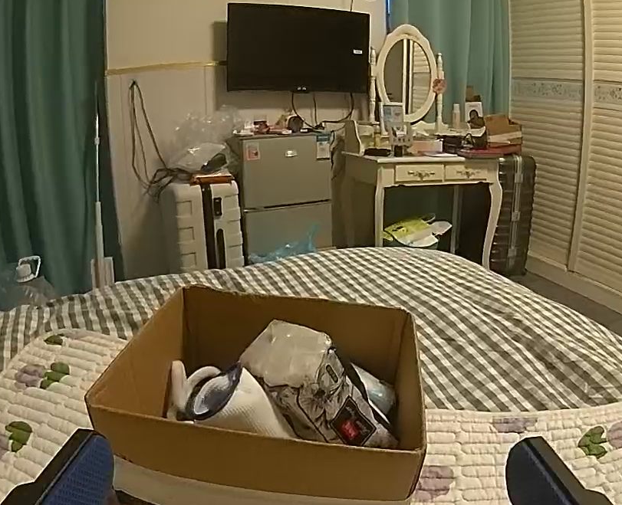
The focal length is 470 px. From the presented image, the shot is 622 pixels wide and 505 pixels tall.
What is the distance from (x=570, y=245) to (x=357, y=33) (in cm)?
160.4

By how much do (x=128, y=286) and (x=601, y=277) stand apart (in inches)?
92.28

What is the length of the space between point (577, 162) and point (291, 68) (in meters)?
1.566

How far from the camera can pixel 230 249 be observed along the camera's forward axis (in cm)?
191.4

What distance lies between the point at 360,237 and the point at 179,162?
35.72 inches

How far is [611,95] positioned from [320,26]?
1488 mm

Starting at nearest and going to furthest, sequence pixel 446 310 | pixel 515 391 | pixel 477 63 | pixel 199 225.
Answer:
pixel 515 391 → pixel 446 310 → pixel 199 225 → pixel 477 63

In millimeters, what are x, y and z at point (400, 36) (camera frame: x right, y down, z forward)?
(466, -1148, 2284)

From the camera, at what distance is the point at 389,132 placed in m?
2.286

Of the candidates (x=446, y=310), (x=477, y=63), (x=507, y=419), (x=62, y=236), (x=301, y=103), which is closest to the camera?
(x=507, y=419)

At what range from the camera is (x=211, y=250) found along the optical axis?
1885 millimetres

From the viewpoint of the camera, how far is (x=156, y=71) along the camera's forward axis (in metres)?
1.981

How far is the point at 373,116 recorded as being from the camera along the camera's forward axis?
7.704ft

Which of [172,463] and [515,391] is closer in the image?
[172,463]

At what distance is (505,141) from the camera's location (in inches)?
89.92

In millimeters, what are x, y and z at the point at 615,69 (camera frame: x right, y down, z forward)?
(1498, -952, 1875)

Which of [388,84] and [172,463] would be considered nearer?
[172,463]

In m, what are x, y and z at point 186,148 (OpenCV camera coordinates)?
(-0.521, -0.446, 1.922)

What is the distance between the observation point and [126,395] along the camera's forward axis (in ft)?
1.067

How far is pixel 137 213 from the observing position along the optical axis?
2.111m

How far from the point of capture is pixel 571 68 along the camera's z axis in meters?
2.150

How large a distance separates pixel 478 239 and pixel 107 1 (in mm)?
2240

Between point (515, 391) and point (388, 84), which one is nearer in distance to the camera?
point (515, 391)
